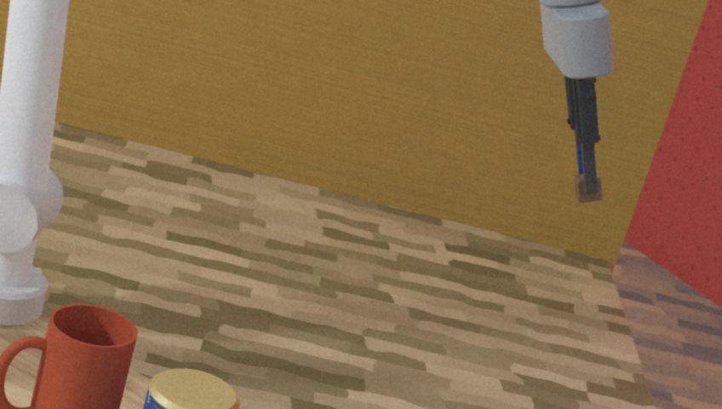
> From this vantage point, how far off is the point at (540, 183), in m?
2.14m, roughly.
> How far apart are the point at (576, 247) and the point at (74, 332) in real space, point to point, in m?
Roughly 0.89m in a straight line.
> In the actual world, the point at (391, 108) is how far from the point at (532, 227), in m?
Roughly 0.24m in a straight line.
